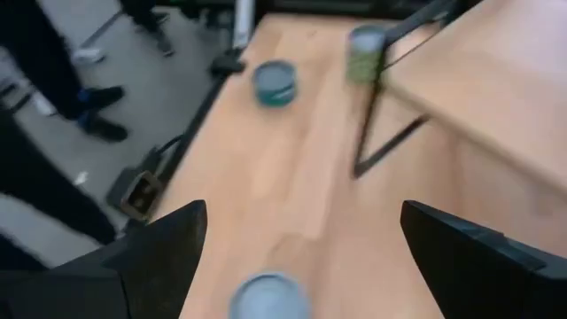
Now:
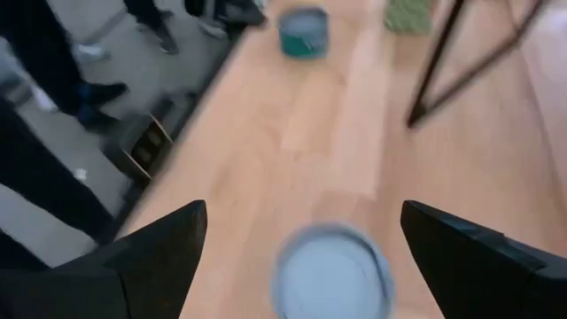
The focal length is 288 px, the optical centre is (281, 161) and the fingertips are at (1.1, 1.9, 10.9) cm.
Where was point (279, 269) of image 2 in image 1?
[232, 309]
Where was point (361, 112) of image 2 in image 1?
[317, 160]
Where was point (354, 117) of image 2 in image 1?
[311, 165]
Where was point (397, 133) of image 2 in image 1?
[343, 183]
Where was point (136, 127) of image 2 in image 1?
[131, 180]
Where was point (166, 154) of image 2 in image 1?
[158, 199]
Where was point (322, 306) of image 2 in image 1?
out of view
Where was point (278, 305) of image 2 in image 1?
out of view
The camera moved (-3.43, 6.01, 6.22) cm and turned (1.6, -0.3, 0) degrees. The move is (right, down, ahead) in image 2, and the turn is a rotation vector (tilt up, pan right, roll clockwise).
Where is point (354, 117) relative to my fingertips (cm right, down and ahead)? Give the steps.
In image 1: (311, 165)
Lens distortion: small
With the camera's turn undone = (311, 165) rotated by (-1.6, 0.3, 0) degrees = (313, 173)
Shift in y = 173 - 117 = 56 px
Pixels from centre = 173 - 161 = 12 px
Depth = (focal length · move down - pixels from centre · move ahead) / shift = (288 · 6.01 - 12 · 6.22) / 56 = (1730.88 - 74.64) / 56 = 1656.24 / 56 = 29.6 cm
Right of the camera = (x - centre x) · depth / focal length = (354 - 281) · 29.6 / 288 = 7.5 cm
Down from the camera = (y - centre y) · depth / focal length = (117 - 161) · 29.6 / 288 = -4.5 cm
From the fingertips = (right, down, depth) - fingertips = (7.5, -4.5, 29.6) - (1.1, 1.9, 10.9) = (6.4, -6.4, 18.7) cm
Between the fingers? no
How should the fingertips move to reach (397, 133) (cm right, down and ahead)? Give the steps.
In image 1: (343, 183)
Lens distortion: small
With the camera's turn undone = (343, 183) rotated by (-1.6, 0.3, 0) degrees = (345, 191)
Shift in y = 191 - 133 = 58 px
Pixels from centre = 191 - 161 = 30 px
Depth = (focal length · move down - pixels from centre · move ahead) / shift = (288 · 6.01 - 30 · 6.22) / 58 = (1730.88 - 186.6) / 58 = 1544.28 / 58 = 26.6 cm
Right of the camera = (x - centre x) · depth / focal length = (397 - 281) · 26.6 / 288 = 10.7 cm
Down from the camera = (y - centre y) · depth / focal length = (133 - 161) · 26.6 / 288 = -2.6 cm
From the fingertips = (right, down, depth) - fingertips = (10.7, -2.6, 26.6) - (1.1, 1.9, 10.9) = (9.6, -4.5, 15.7) cm
Between the fingers? no
